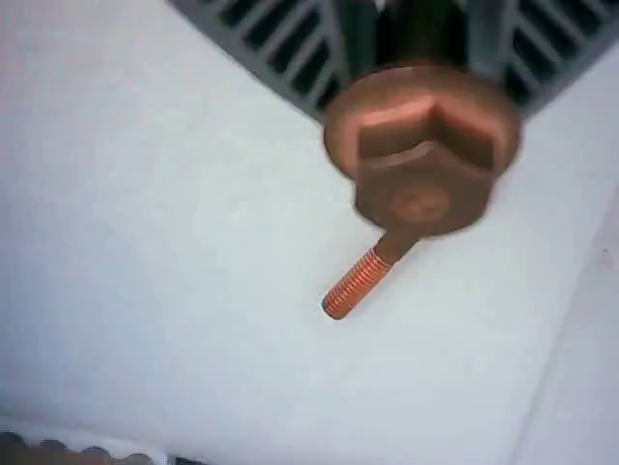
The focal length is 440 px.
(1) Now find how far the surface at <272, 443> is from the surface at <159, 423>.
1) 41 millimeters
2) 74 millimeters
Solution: 2)
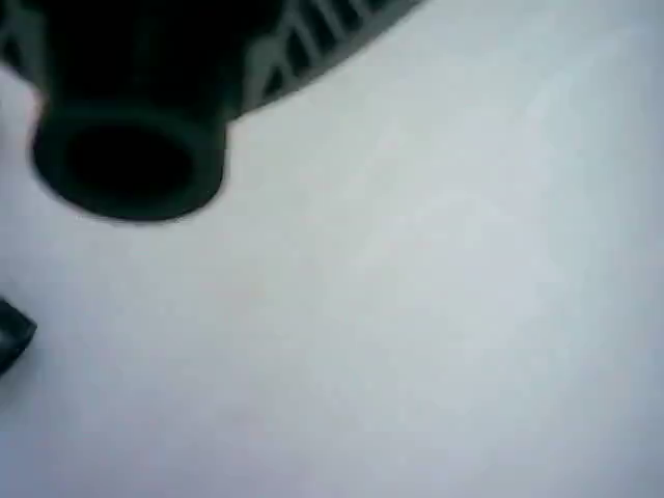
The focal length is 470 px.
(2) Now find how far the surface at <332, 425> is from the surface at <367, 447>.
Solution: 24 millimeters.
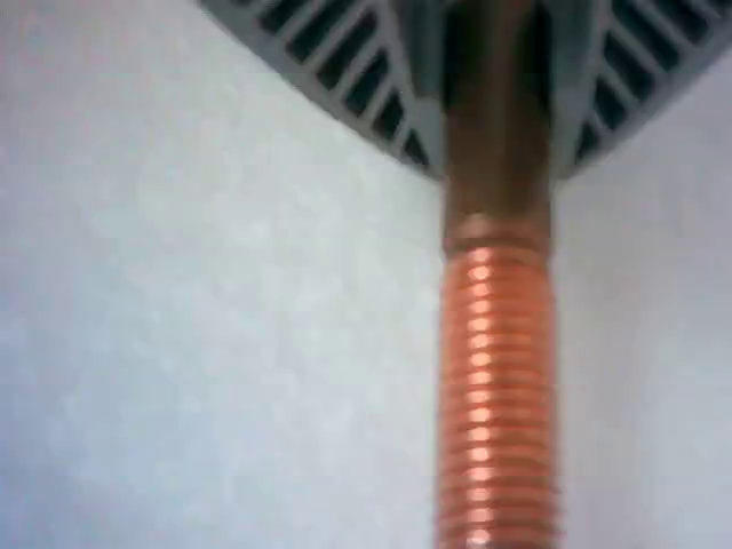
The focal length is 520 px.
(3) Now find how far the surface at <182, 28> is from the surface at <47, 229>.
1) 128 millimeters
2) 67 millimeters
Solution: 2)
